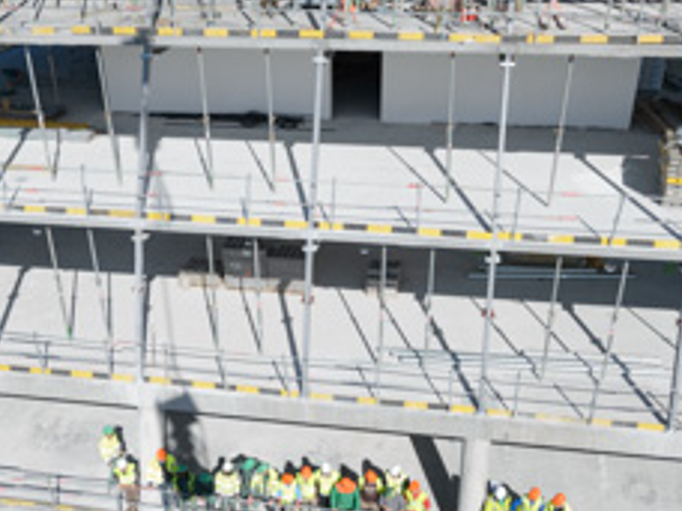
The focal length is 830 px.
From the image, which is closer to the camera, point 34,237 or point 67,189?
point 67,189

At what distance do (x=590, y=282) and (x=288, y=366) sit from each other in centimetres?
621

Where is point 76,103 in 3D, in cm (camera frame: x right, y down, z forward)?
(-543, -307, 1696)

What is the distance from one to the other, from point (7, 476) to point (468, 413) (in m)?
8.47

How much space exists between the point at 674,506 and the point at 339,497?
19.3 ft

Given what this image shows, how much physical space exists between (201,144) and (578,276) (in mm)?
7420

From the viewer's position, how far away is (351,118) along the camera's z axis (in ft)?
52.0

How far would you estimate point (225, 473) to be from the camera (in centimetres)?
1351

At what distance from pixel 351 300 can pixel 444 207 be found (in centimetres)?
309

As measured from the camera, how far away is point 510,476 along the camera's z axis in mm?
15126

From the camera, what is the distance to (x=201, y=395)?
12.7m

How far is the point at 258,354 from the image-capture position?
13532mm

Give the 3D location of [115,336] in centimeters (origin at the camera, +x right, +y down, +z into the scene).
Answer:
(-384, 140, 1386)

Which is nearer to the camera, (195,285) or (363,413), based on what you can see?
(363,413)

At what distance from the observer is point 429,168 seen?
13.9 metres

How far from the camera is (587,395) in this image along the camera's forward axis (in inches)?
492

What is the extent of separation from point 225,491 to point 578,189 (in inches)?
294

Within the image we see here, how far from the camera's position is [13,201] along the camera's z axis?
12704mm

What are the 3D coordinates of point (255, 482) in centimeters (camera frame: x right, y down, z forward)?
(-143, 382, 1354)

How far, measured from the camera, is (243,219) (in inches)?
479
